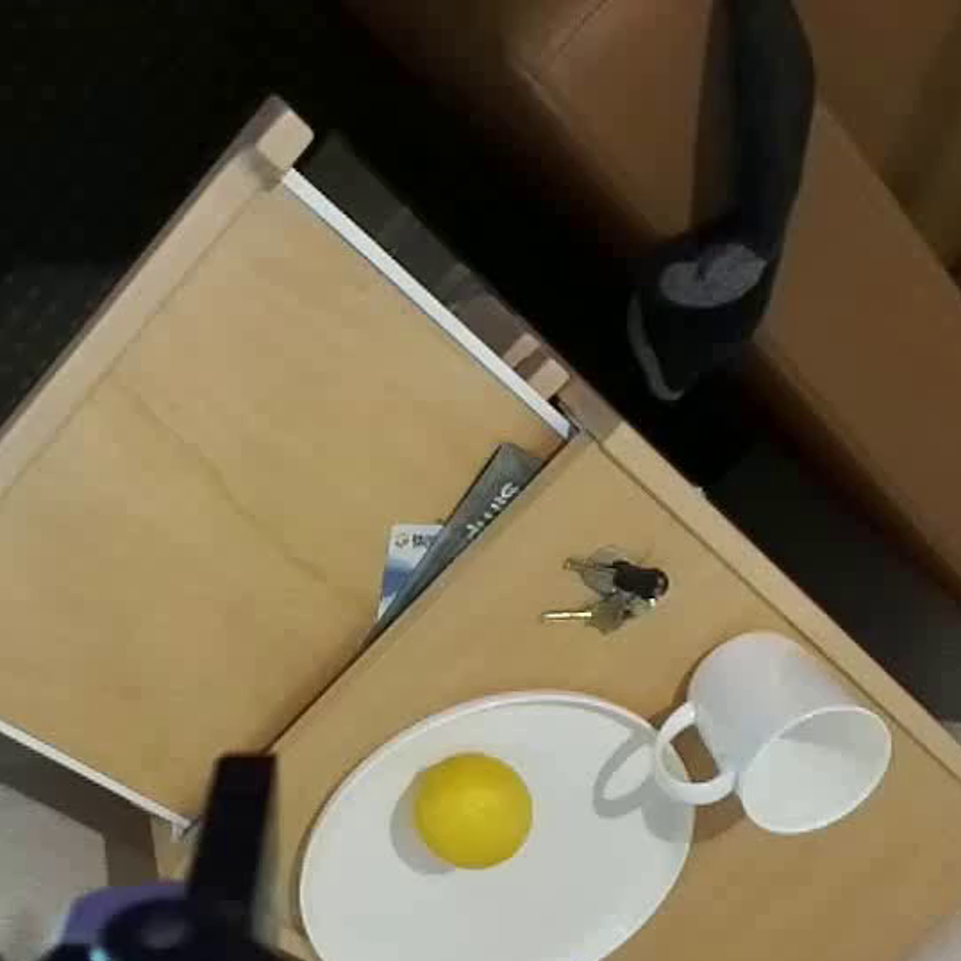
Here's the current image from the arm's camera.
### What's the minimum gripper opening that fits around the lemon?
Somewhere near 74 millimeters.

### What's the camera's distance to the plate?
Maybe 882 millimeters.

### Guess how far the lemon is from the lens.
That's 780 millimeters.

